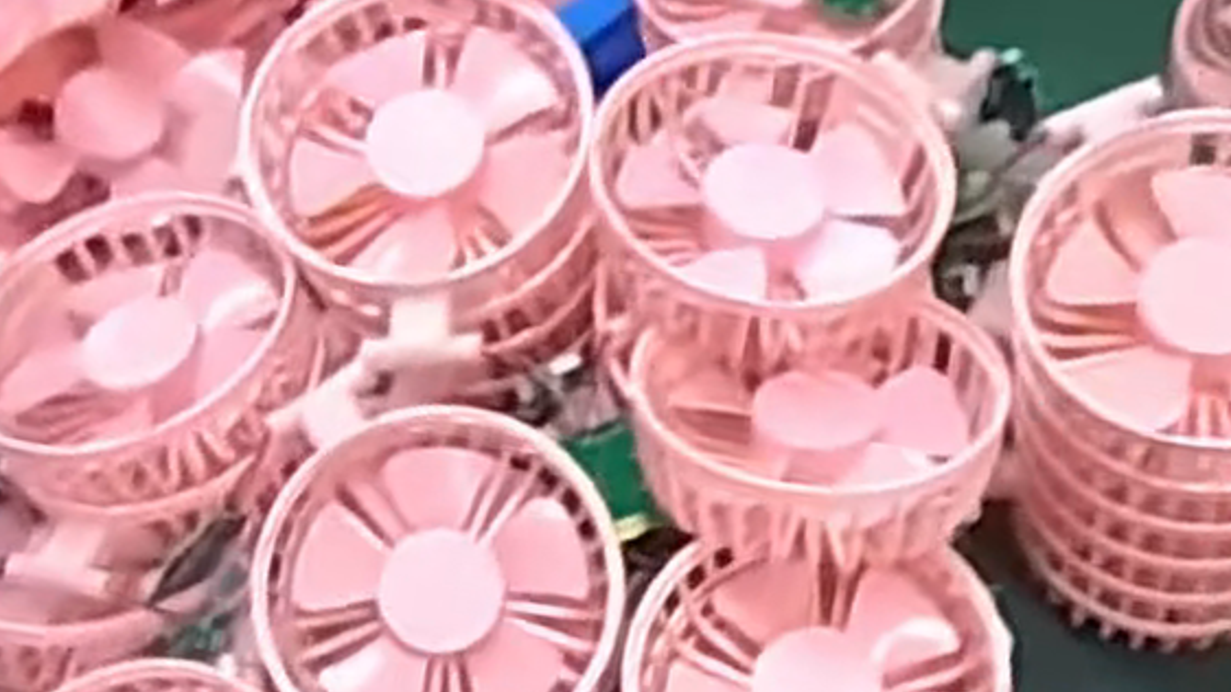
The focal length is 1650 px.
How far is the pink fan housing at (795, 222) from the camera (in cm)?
42.6
